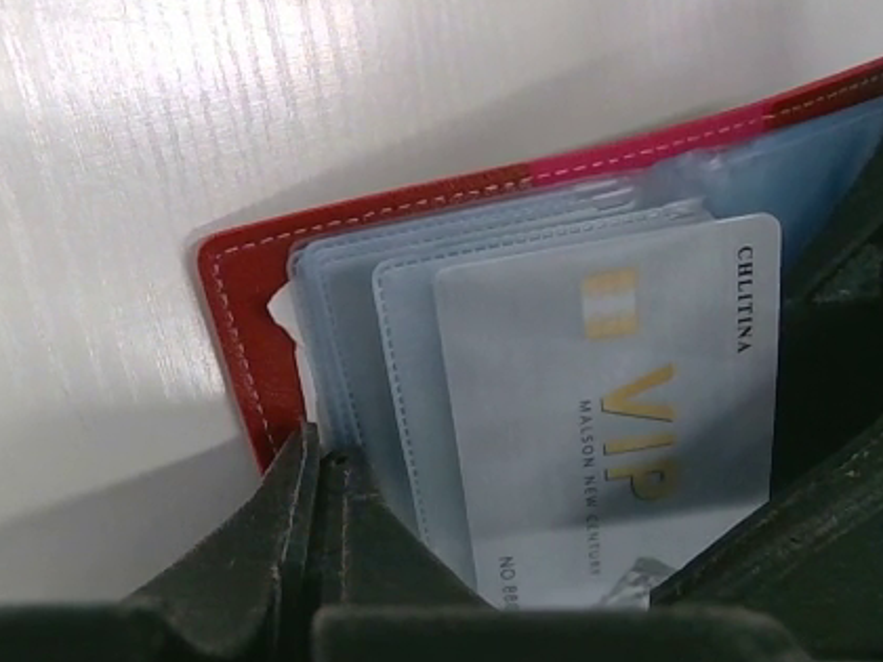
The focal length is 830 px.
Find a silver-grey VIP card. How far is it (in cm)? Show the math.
Location: (610, 362)
Opposite edges: (458, 442), (774, 394)
Size in pixels = √((774 − 458)² + (442 − 394)²) = 320 px
Real size ≈ 5.3 cm
Distance from the camera = focal length × real size / size in pixels = 830 × 5.3 / 320 = 13.7 cm
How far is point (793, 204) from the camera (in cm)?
14.0
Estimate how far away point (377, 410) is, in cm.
14.3
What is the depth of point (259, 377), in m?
0.14
